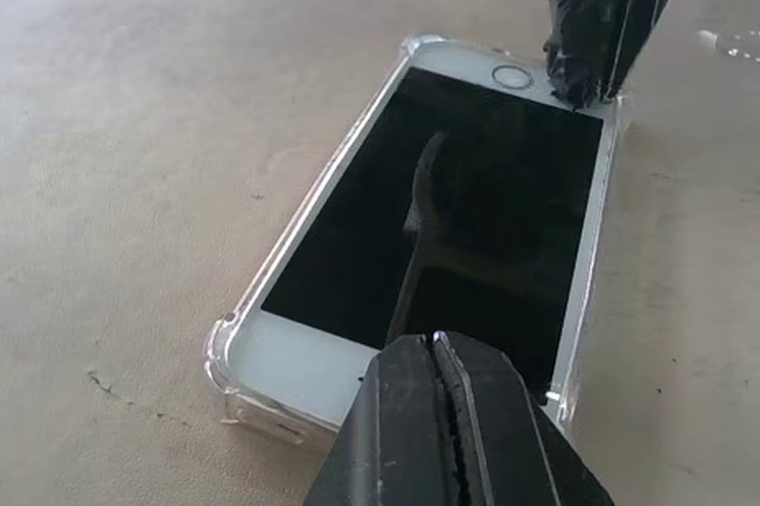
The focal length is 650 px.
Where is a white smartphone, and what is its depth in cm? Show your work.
Location: (482, 257)
Endpoints: (291, 226), (591, 278)
Size in pixels = √((591 - 291)² + (278 - 226)²) = 304 px
Physical size ≈ 6.1 cm
Distance = focal length · physical size / size in pixels = 650 · 6.1 / 304 = 13.0 cm
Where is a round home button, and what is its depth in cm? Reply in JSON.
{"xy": [508, 76], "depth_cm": 16.7}
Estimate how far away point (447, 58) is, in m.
0.17
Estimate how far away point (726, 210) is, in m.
0.15
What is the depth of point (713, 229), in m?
0.15
